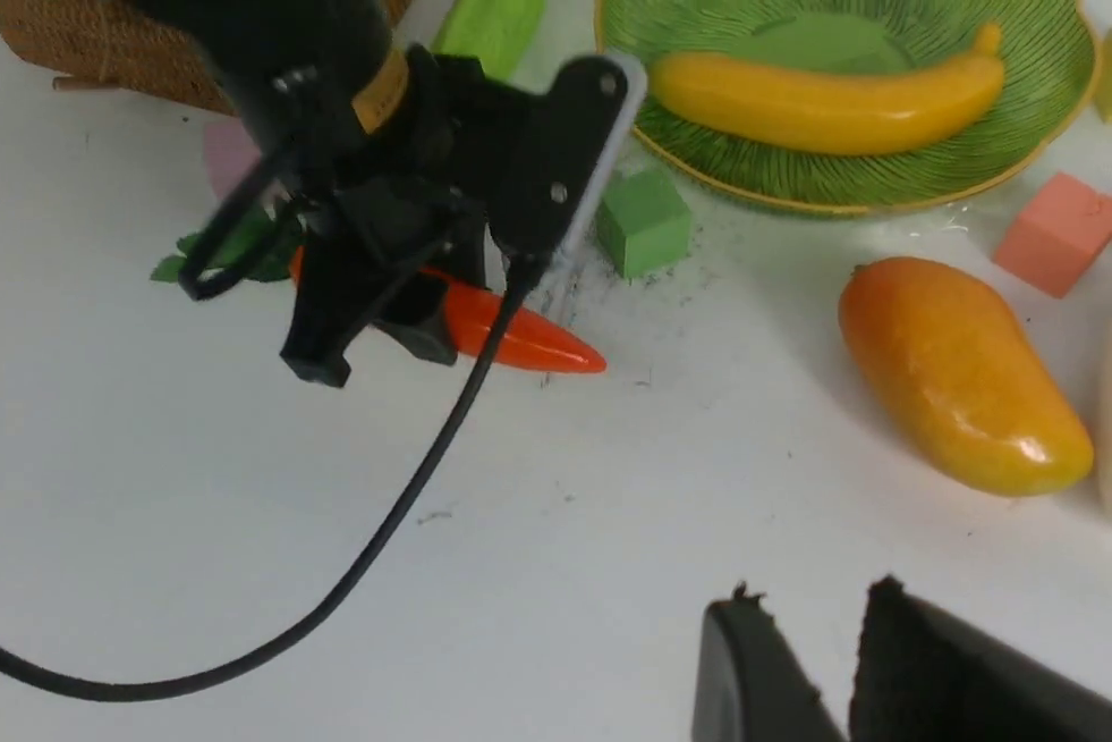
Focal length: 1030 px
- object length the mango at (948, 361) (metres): 0.12
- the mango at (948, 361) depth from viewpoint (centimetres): 43
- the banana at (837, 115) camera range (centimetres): 52
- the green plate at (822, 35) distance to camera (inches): 23
